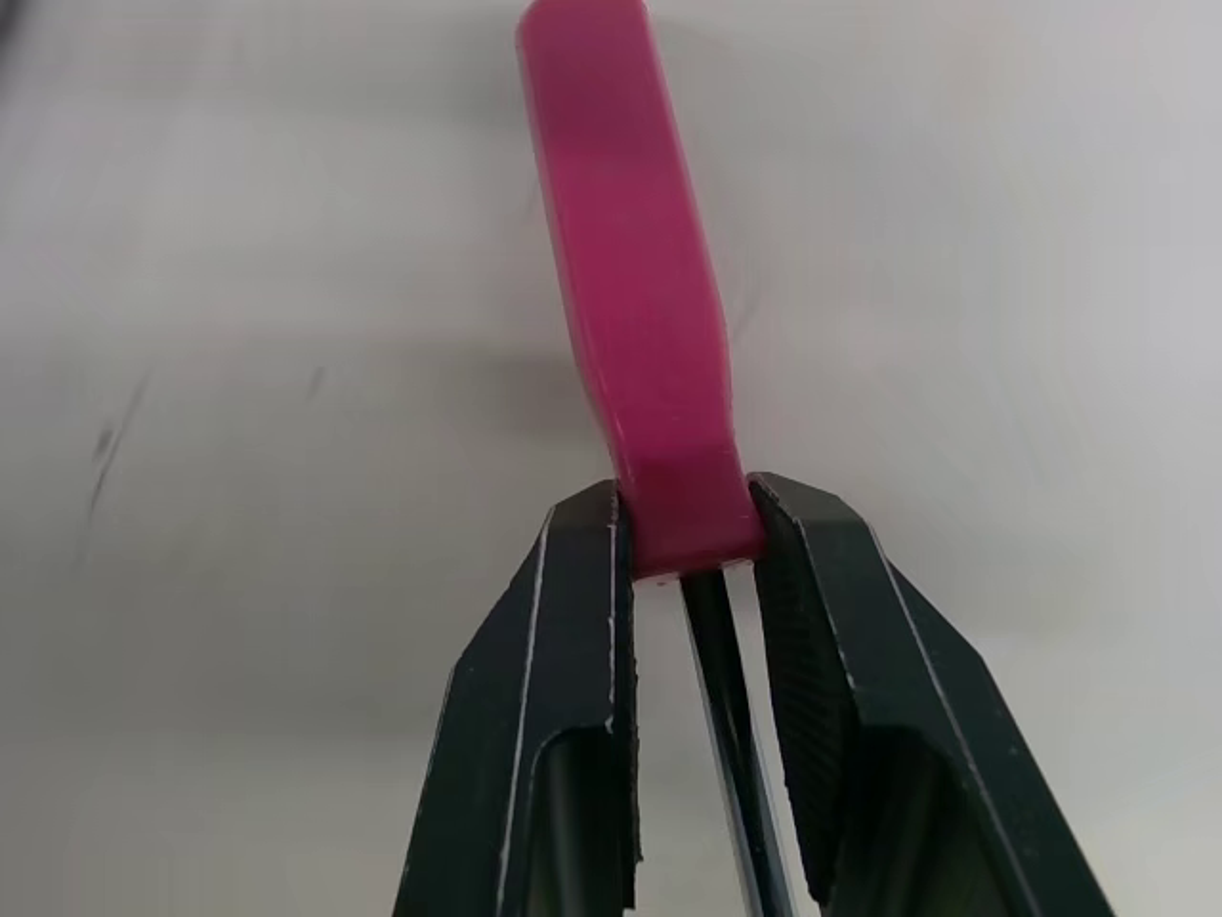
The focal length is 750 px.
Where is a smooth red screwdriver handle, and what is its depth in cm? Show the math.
Position in the image: (646, 325)
Edge pixels: (566, 297), (709, 265)
Span in the image = √((709 − 566)² + (297 − 265)²) = 147 px
True span ≈ 1.9 cm
Depth = focal length × true span ÷ span in the image = 750 × 1.9 ÷ 147 = 9.7 cm
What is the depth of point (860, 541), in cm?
7.4
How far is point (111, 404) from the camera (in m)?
0.134
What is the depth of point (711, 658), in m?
0.088
